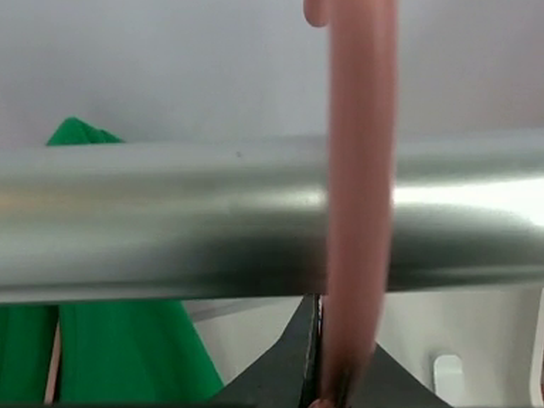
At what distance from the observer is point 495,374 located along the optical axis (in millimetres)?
550

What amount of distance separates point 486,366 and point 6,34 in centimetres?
51.4

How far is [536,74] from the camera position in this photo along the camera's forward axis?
18.77 inches

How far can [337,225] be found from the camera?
0.221 ft

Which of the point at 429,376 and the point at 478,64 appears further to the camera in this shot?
the point at 429,376

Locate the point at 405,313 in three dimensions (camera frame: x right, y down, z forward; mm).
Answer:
(152, 125, 610)

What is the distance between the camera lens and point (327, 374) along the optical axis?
0.090 metres

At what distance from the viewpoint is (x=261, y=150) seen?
7.2cm

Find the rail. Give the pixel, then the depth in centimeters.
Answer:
(88,230), 6.8 centimeters

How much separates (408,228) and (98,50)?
1.171 feet

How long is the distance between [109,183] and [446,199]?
0.041m

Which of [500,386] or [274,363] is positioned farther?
[500,386]

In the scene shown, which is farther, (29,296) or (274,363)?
(274,363)

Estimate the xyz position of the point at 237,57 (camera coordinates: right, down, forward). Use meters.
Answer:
(-0.023, -0.104, 0.406)

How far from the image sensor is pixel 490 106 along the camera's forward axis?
497 mm

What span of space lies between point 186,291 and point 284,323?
1.870ft

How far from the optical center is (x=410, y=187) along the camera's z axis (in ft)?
0.215

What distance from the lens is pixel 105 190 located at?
0.069 m

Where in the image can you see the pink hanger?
(359, 180)
